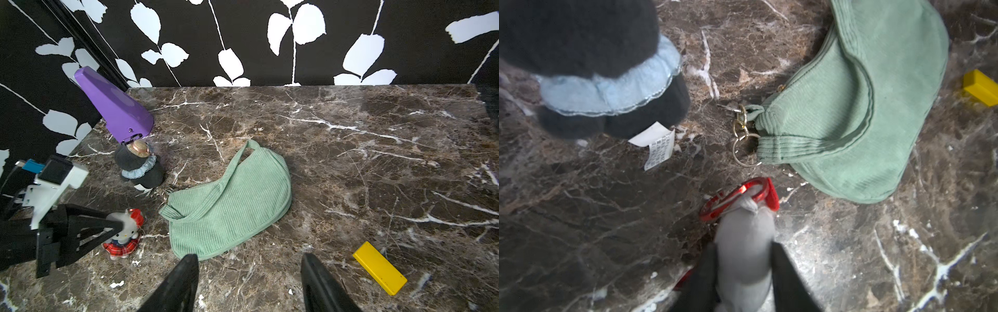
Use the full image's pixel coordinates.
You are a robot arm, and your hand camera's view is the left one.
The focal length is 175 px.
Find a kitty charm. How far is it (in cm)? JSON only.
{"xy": [126, 230], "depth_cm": 32.9}
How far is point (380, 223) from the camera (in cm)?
28.8
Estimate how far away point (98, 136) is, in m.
0.62
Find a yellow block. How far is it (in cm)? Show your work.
Location: (380, 270)
Opposite edges: (371, 276), (388, 260)
Size in pixels = sqrt((388 - 371)**2 + (276 - 260)**2) = 23 px
Physical size ~ 3.1 cm
Depth = focal length * physical size / size in pixels = 175 * 3.1 / 23 = 23.6 cm
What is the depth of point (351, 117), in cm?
41.2
